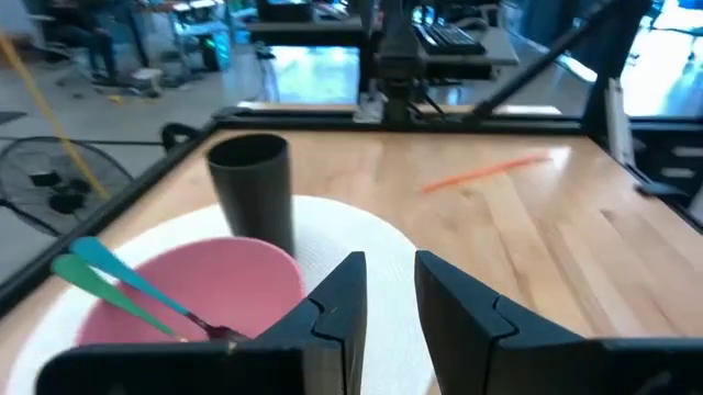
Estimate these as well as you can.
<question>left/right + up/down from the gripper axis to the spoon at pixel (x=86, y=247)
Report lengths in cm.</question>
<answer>left 21.2, down 6.7</answer>
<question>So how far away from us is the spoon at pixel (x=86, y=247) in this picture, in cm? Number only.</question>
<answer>26.4</answer>
